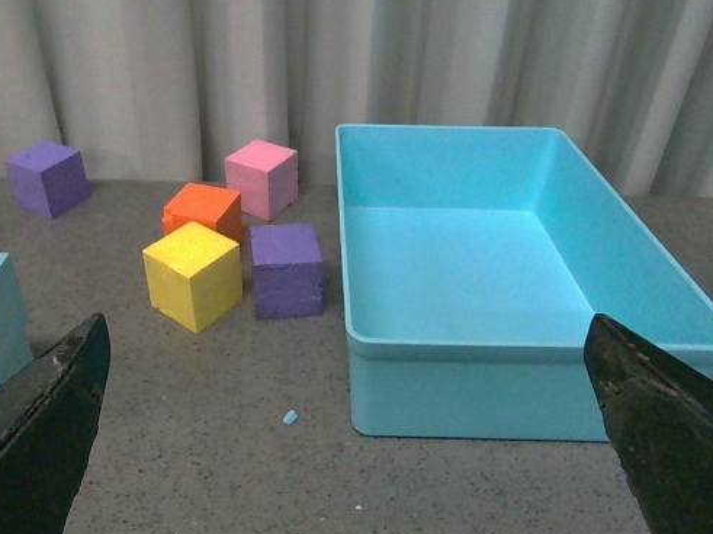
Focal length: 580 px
From this photo, how wide is the turquoise bin @ (520, 404)? (Unit: m) Roughly is fine. -> 0.28 m
please estimate depth for the turquoise bin @ (520, 404)
(Unit: m) Roughly is fine. -> 0.37 m
